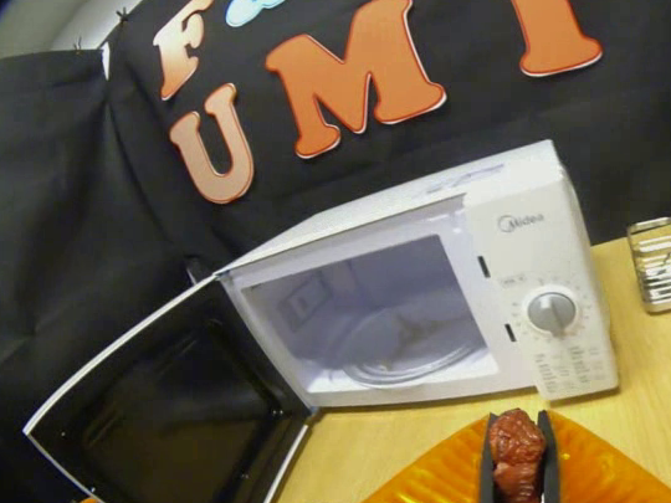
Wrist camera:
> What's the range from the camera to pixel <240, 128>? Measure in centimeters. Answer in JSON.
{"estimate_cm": 88.1}
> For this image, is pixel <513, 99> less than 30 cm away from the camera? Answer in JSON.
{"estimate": false}
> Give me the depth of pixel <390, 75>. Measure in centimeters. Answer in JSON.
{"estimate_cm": 67.7}
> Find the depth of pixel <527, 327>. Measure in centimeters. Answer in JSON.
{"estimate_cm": 28.9}
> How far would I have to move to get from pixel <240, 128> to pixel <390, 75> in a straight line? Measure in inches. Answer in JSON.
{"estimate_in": 15.3}
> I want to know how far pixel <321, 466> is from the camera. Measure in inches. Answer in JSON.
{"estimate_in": 16.1}
